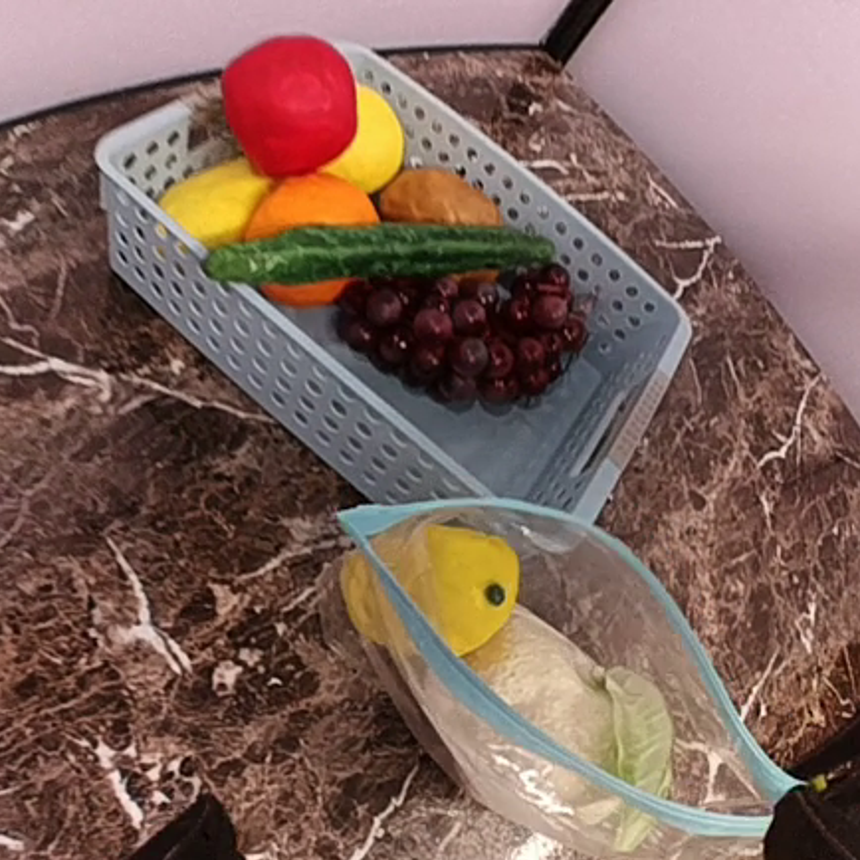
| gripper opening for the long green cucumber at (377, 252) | 2.6 centimetres |
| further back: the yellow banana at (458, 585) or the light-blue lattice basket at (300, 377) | The light-blue lattice basket |
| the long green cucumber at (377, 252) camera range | 30.6 centimetres |
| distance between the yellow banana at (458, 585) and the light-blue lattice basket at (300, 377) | 13.6 centimetres |
